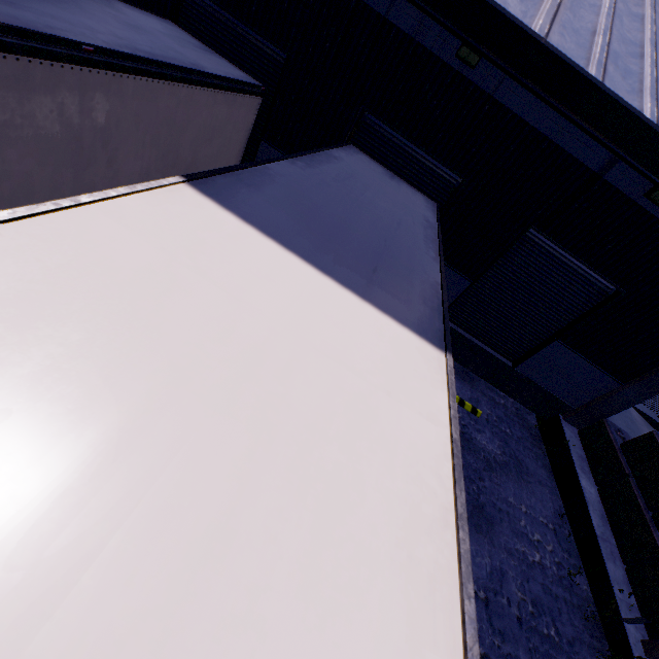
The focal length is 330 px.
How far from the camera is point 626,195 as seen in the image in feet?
23.7

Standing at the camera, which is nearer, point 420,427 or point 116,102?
point 420,427

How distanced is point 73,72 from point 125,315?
4.19 metres

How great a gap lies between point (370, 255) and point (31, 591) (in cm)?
335

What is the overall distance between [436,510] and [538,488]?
978cm

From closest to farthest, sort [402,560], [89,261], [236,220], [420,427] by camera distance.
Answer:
[402,560] < [89,261] < [420,427] < [236,220]

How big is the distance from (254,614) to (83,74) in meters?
5.55

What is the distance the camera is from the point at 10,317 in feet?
4.15

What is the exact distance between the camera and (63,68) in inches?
145

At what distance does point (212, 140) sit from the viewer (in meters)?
7.11

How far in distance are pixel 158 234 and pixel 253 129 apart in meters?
8.51

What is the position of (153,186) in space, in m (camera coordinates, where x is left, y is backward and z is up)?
(1.26, -2.36, 1.02)

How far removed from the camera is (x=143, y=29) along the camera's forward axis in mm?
5777

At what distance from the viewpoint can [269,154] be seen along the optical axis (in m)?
9.03

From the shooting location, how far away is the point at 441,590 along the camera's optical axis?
136 centimetres

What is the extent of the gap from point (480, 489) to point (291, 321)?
8080mm

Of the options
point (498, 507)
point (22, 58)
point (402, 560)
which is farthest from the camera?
point (498, 507)

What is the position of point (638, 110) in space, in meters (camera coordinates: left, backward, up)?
(-2.08, -2.22, 1.47)

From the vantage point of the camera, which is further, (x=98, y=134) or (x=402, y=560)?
(x=98, y=134)

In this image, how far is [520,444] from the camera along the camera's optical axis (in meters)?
10.2

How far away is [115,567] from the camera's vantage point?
36.7 inches

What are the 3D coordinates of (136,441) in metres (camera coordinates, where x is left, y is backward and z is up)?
(0.69, -1.18, -0.40)

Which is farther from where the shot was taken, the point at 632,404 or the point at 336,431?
the point at 632,404
